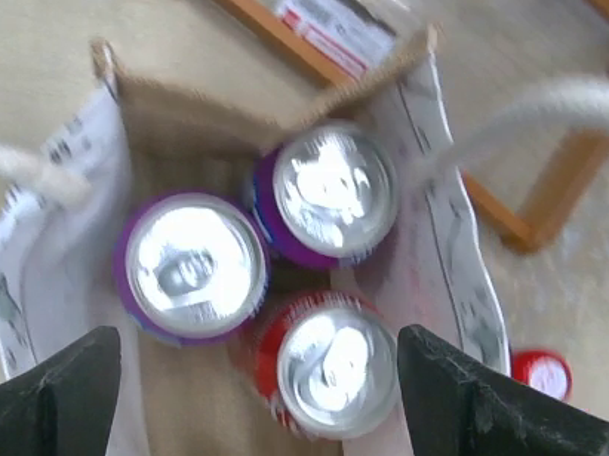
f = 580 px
(1) What's the depth of point (156, 360) in this frame in cm? A rough figure will do. Leave out the unit.
Solution: 33
(2) How far is point (208, 119) from where the picture was taken in cm? A rough figure will do. Leave out the unit.
Solution: 22
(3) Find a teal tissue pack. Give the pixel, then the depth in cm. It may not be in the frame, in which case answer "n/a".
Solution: n/a
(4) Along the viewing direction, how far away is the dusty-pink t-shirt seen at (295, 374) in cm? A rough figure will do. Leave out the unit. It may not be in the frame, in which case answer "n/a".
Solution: n/a
(5) Point to a red can. It may not be in the frame, in which case answer "n/a".
Solution: (335, 363)
